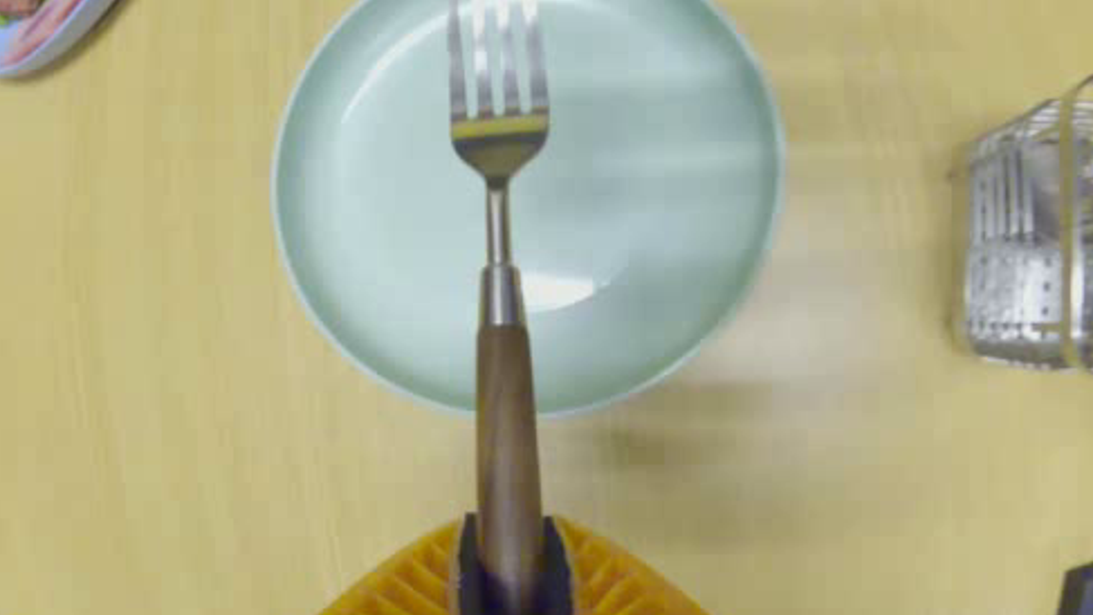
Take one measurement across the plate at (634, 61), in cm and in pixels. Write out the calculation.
True size ≈ 20.4 cm
Edge pixels: (275, 156), (779, 194)
Apparent size = sqrt((779 - 275)^2 + (194 - 156)^2) = 505 px
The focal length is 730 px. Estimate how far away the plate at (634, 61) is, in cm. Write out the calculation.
Depth = focal length * true size / apparent size = 730 * 20.4 / 505 = 29.5 cm
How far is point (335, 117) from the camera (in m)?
0.299
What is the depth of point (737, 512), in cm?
25.0
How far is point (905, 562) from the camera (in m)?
0.232
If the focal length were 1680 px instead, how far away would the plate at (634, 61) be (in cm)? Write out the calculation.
Depth = focal length * true size / apparent size = 1680 * 20.4 / 505 = 67.9 cm
